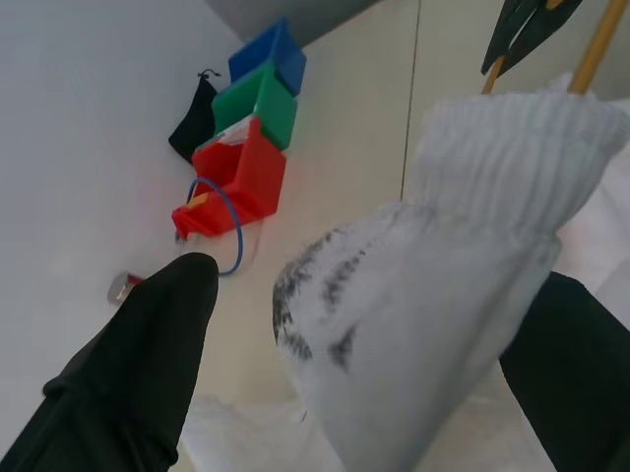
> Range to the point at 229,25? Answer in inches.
Looks like 31.3 inches.
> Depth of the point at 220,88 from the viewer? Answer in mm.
I'd estimate 723 millimetres.
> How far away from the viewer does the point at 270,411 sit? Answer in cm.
It's roughly 35.4 centimetres from the lens.
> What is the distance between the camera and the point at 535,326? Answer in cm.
Looks like 7.3 centimetres.
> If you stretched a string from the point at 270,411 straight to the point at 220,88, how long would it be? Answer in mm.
Roughly 591 millimetres in a straight line.
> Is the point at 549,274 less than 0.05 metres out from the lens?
no
